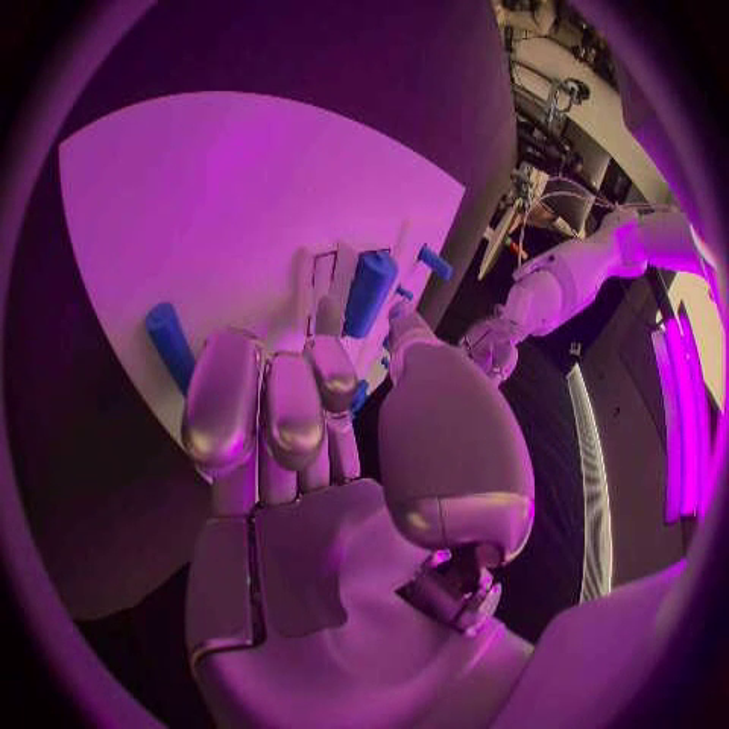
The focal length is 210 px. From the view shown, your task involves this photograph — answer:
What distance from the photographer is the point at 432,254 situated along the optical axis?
224mm

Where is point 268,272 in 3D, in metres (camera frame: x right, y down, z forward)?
(-0.054, -0.043, 0.108)

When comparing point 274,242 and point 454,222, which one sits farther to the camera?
point 454,222

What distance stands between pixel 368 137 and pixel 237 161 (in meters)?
0.085

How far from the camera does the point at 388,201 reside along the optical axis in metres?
0.150

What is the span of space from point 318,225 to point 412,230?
0.128 meters

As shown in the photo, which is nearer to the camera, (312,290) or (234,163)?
(234,163)

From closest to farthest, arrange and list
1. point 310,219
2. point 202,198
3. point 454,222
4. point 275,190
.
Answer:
point 202,198, point 275,190, point 310,219, point 454,222

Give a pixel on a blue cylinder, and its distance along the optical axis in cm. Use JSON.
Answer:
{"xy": [369, 290], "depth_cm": 14.8}

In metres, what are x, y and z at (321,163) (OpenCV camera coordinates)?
(-0.022, -0.091, 0.093)

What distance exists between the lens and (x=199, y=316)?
0.284 feet

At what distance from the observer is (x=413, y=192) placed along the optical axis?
16.7 centimetres

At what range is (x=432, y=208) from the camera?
0.683ft

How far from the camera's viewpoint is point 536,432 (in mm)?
1118

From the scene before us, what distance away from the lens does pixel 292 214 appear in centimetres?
9.9

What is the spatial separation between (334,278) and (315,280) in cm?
1.6

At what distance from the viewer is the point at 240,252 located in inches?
3.49

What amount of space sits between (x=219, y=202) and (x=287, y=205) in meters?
0.038
